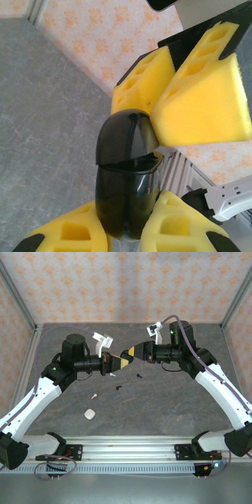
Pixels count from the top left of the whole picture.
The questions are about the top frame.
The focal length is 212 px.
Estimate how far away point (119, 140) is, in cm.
7.1
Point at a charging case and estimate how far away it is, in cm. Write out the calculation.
Location: (126, 204)
Opposite edges: (128, 237), (130, 109)
Size in pixels = sqrt((130 - 128)^2 + (237 - 109)^2) = 128 px
Actual size: about 4.4 cm
Distance from the camera = focal length * actual size / size in pixels = 212 * 4.4 / 128 = 7.3 cm
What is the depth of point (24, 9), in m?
0.728
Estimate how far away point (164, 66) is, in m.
0.125
